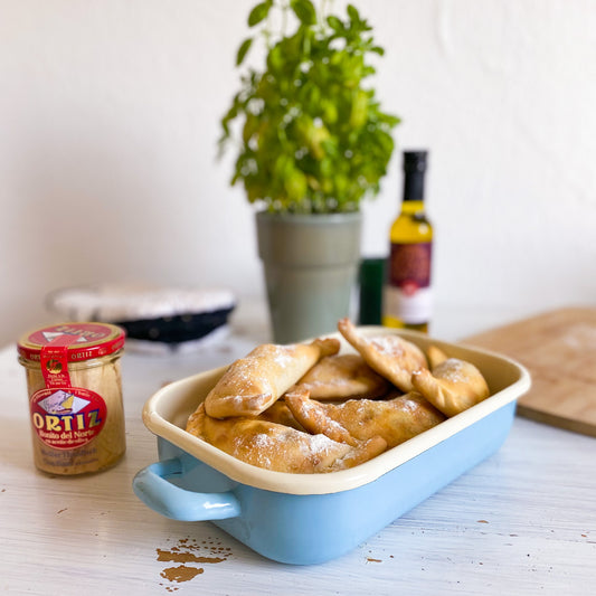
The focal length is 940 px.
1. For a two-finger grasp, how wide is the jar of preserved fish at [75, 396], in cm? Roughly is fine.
6 cm
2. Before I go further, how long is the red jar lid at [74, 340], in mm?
76 mm
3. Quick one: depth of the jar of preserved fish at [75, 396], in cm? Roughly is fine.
65 cm
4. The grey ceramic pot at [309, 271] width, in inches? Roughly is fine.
5 in
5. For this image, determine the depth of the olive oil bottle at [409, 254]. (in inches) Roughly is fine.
34 in
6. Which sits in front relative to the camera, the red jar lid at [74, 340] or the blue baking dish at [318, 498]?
The blue baking dish
